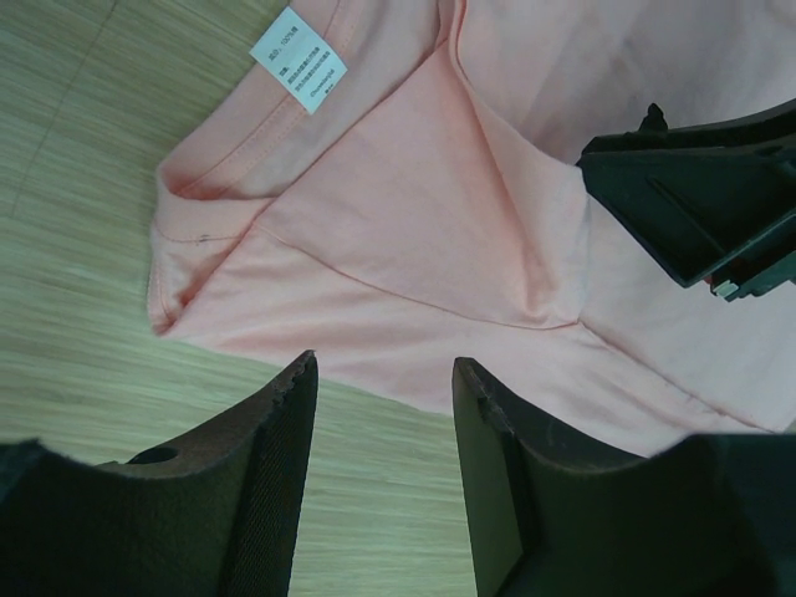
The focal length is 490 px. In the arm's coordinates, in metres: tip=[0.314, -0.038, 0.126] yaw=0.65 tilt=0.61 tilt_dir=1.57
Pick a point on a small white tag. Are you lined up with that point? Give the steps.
Small white tag: at (291, 50)
Spot straight below the gripper: (302, 254)
Error right in the image: about 0.000 m
Error up in the image: about 0.091 m
Image right, in the arm's axes = (cos(yaw), sin(yaw)) = (cos(0.65), sin(0.65)) = (0.796, 0.605)
Image up, in the arm's axes = (-sin(yaw), cos(yaw)) = (-0.605, 0.796)
Move = error right * image right + error up * image up = 0.000 * (0.796, 0.605) + 0.091 * (-0.605, 0.796) = (-0.055, 0.072) m
New position = tip + move = (0.314, -0.038) + (-0.055, 0.072) = (0.259, 0.034) m
Length of the move = sqrt((-0.055)^2 + 0.072^2) = 0.091 m
Lined up (within 0.02 m)? 0.091 >= 0.02, so no
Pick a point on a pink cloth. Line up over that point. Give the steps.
Pink cloth: at (407, 229)
Spot straight below the gripper: (302, 254)
Error right in the image: about 0.057 m
Error up in the image: about 0.008 m
Image right, in the arm's axes = (cos(yaw), sin(yaw)) = (cos(0.65), sin(0.65)) = (0.796, 0.605)
Image up, in the arm's axes = (-sin(yaw), cos(yaw)) = (-0.605, 0.796)
Move = error right * image right + error up * image up = 0.057 * (0.796, 0.605) + 0.008 * (-0.605, 0.796) = (0.041, 0.041) m
New position = tip + move = (0.314, -0.038) + (0.041, 0.041) = (0.355, 0.003) m
Length of the move = sqrt(0.041^2 + 0.041^2) = 0.058 m
Lined up already (within 0.02 m)? 0.058 >= 0.02, so no
